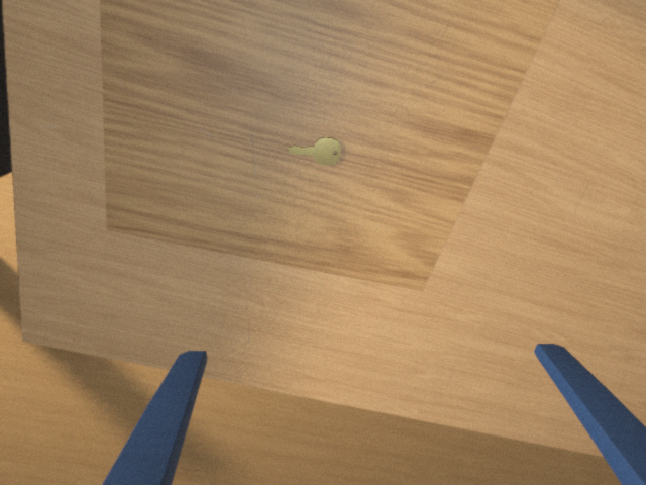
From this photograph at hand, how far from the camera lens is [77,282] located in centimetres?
39.1

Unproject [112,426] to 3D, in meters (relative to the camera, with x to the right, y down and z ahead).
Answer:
(-0.991, 0.868, 1.744)

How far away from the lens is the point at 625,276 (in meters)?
0.412

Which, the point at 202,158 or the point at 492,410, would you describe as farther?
the point at 492,410

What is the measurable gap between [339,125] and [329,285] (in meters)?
0.170

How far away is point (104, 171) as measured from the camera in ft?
1.095

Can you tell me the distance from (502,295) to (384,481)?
2067 millimetres

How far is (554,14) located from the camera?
0.938 feet

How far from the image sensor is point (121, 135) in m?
0.319

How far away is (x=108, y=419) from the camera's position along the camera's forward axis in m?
1.718

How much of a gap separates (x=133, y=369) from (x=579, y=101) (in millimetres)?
1740

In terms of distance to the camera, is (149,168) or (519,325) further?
(519,325)

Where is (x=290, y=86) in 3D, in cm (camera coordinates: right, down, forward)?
(-2.7, -12.8, 30.4)

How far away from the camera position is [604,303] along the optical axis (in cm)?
43.0

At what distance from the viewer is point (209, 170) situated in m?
0.336

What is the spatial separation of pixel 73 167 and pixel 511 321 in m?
0.487

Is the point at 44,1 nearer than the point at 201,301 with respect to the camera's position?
Yes
